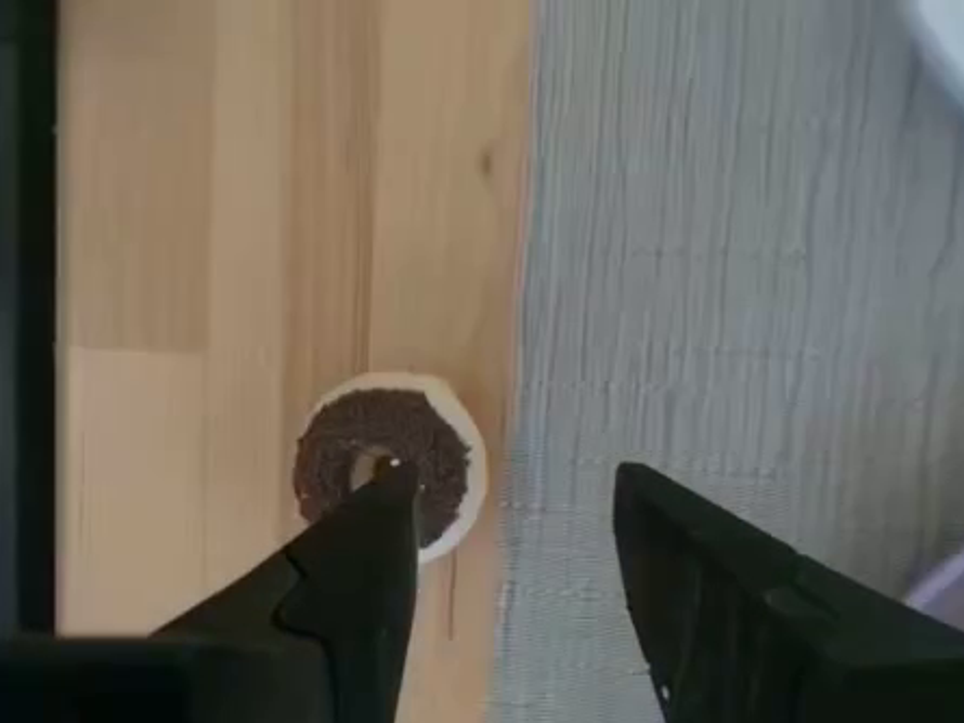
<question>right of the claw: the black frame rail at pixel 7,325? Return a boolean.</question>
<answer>False</answer>
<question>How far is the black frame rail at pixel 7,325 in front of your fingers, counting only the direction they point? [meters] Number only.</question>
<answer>0.092</answer>
